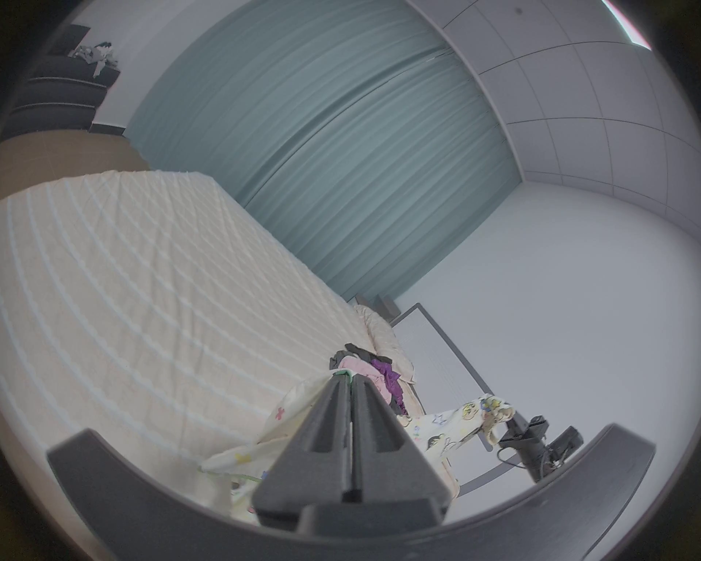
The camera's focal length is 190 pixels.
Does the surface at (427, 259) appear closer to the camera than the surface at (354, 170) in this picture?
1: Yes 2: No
2
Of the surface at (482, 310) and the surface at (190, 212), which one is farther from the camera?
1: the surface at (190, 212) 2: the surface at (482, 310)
2
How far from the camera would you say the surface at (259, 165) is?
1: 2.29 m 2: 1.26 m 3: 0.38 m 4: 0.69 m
2
